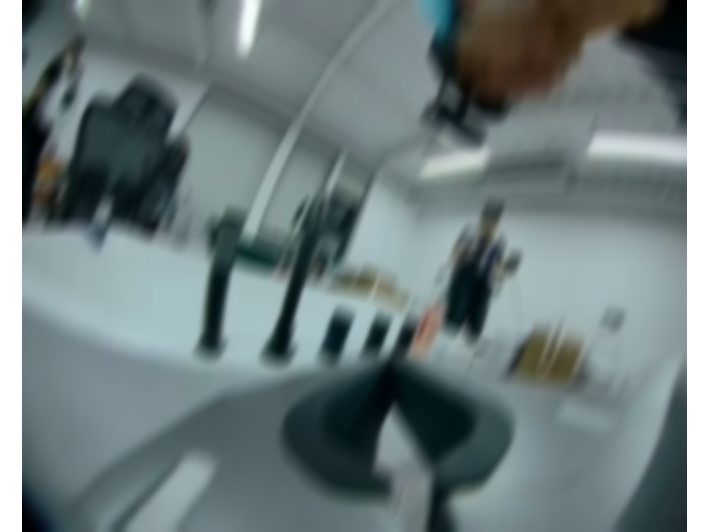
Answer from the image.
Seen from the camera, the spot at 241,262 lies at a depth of 2.21 meters.
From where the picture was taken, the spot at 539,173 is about 1.62 meters away.
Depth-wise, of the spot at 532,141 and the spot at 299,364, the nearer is the spot at 299,364.
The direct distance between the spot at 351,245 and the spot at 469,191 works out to 2.38 meters.
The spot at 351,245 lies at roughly 3.56 meters from the camera.
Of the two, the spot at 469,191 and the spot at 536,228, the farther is the spot at 469,191.
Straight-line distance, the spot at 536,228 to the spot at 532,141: 1.34 meters.
